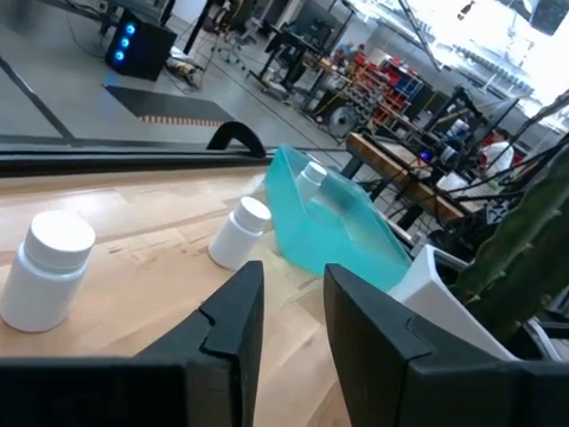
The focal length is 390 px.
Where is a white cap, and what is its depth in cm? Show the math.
Pixel: (59, 242)
Endpoints: (31, 226), (88, 254)
Size in pixels = sqrt((88 - 31)**2 + (254 - 226)**2) = 64 px
True size ~ 3.4 cm
Depth = focal length * true size / size in pixels = 390 * 3.4 / 64 = 20.7 cm
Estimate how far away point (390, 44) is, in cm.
526.9
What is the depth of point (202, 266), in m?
0.395
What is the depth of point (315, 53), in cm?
546.5
